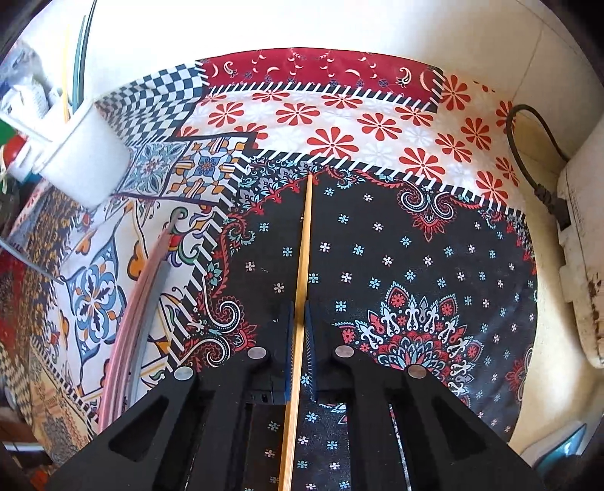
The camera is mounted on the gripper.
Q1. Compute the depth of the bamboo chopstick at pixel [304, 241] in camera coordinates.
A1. Roughly 13.8 cm.

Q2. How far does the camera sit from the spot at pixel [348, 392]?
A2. Roughly 6.1 cm.

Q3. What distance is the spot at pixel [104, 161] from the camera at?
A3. Roughly 15.3 cm.

